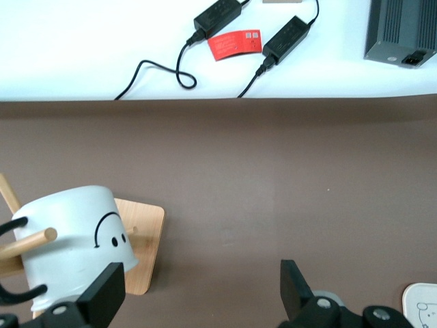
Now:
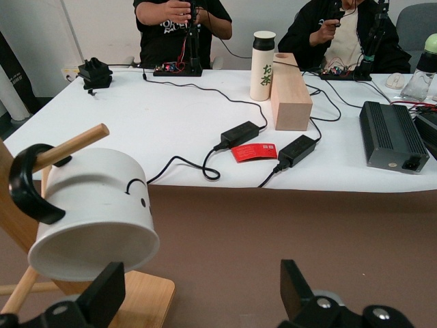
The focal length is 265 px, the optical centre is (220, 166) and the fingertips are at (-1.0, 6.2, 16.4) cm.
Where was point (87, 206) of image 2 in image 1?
[64, 277]
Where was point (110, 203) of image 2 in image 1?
[84, 268]
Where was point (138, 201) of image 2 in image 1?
[110, 245]
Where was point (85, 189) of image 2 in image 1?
[56, 259]
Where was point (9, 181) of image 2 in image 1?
out of view
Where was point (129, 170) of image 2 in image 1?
[92, 214]
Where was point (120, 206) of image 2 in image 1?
[94, 267]
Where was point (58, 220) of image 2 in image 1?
[43, 293]
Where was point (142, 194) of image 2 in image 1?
[112, 231]
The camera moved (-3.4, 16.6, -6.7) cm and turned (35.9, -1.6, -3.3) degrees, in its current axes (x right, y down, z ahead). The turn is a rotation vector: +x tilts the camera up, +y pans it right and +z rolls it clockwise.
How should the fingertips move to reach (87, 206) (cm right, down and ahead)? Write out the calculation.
Match in image 1: (64, 277)
Lens distortion: small
Without the rotation = (64, 277) rotated by (-35.9, 1.6, 3.3) degrees = (-52, 569)
Disparity in y = 569 - 206 = 363 px
Pixels from centre = 569 - 166 = 403 px
Depth = (focal length × move down - pixels from centre × move ahead) / disparity = (265 × 16.6 - 403 × (-6.7)) / 363 = (4399 - (-2700.1)) / 363 = 7099.1 / 363 = 19.6 cm
Right of the camera = (x - centre x) × depth / focal length = (87 - 220) × 19.6 / 265 = -9.8 cm
Down from the camera = (y - centre y) × depth / focal length = (206 - 166) × 19.6 / 265 = 3.0 cm
Offset = (right, down, depth) - fingertips = (-9.8, 3.0, 19.6) - (-1.0, 6.2, 16.4) = (-8.8, -3.2, 3.2) cm
Is that point where the fingertips would close? no
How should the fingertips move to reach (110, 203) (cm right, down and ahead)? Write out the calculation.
Match in image 1: (84, 268)
Lens distortion: small
Without the rotation = (84, 268) rotated by (-35.9, 1.6, 3.3) degrees = (-10, 548)
Disparity in y = 548 - 203 = 345 px
Pixels from centre = 548 - 166 = 382 px
Depth = (focal length × move down - pixels from centre × move ahead) / disparity = (265 × 16.6 - 382 × (-6.7)) / 345 = (4399 - (-2559.4)) / 345 = 6958.4 / 345 = 20.2 cm
Right of the camera = (x - centre x) × depth / focal length = (110 - 220) × 20.2 / 265 = -8.4 cm
Down from the camera = (y - centre y) × depth / focal length = (203 - 166) × 20.2 / 265 = 2.8 cm
Offset = (right, down, depth) - fingertips = (-8.4, 2.8, 20.2) - (-1.0, 6.2, 16.4) = (-7.4, -3.4, 3.8) cm
Is that point where the fingertips would close? no
